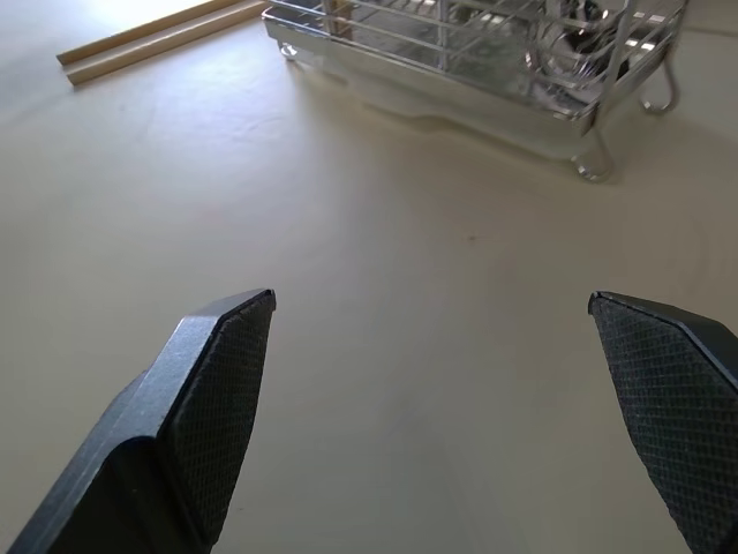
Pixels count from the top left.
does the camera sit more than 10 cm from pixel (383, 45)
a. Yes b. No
a

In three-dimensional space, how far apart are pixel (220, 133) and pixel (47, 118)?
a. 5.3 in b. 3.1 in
a

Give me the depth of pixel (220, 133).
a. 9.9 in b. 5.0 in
a

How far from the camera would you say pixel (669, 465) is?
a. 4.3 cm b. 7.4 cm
b

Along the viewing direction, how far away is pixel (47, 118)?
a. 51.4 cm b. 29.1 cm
b

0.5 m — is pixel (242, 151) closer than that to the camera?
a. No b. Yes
b

